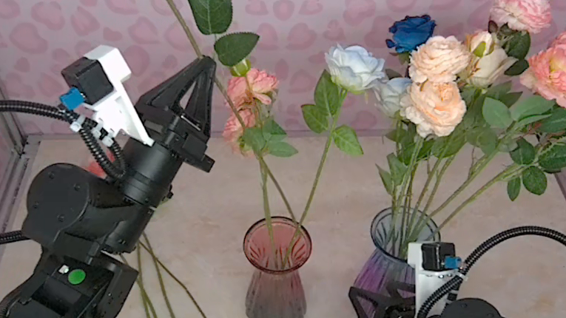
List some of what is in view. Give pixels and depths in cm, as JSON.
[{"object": "pink carnation double stem", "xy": [516, 10], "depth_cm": 67.6}, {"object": "peach rose stem", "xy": [434, 106], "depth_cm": 66.6}, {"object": "dark blue artificial rose", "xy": [406, 34], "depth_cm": 76.1}]
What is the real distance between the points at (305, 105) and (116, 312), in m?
0.393
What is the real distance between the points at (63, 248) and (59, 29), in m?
0.743
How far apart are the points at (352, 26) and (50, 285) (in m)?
0.780
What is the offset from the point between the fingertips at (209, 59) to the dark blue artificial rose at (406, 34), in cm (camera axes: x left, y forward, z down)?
-25.4, 21.4, -8.2
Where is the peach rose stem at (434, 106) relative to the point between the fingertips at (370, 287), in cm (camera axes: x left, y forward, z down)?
-6.1, -8.0, -23.2
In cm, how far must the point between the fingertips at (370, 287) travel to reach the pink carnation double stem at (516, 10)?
39.4
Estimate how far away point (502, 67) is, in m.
0.693
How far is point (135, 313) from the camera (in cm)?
95.6
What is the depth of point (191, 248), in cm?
104.7
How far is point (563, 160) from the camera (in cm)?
67.0
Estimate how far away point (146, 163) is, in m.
0.513
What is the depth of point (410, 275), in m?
0.657
